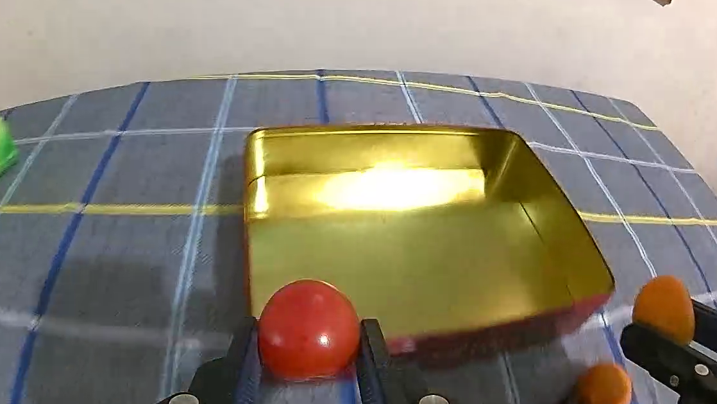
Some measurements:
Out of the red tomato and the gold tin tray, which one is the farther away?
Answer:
the gold tin tray
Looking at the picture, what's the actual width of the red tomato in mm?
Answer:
29 mm
